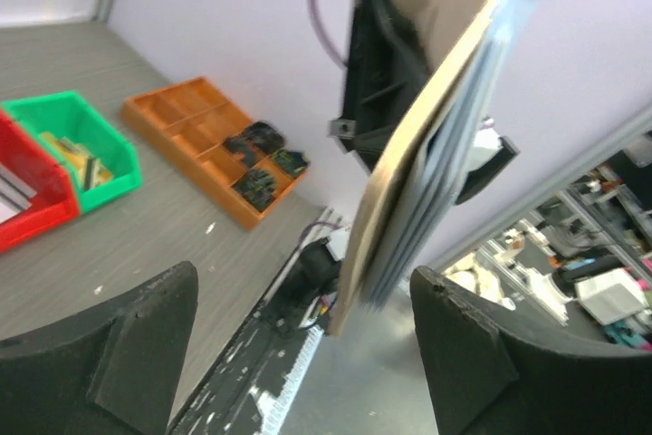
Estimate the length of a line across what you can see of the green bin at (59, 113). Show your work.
Physical size ≈ 18.5 cm
Opposite edges: (43, 96), (119, 195)
Size in the image = √((119 - 43)² + (195 - 96)²) = 125 px
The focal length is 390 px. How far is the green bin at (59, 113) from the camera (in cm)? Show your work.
Distance from the camera = focal length × physical size / size in the image = 390 × 18.5 / 125 = 57.7 cm
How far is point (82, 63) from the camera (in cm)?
80.2
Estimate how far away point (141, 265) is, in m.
0.605
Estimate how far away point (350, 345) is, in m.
0.757
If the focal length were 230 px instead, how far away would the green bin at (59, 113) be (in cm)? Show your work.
Distance from the camera = focal length × physical size / size in the image = 230 × 18.5 / 125 = 34.0 cm
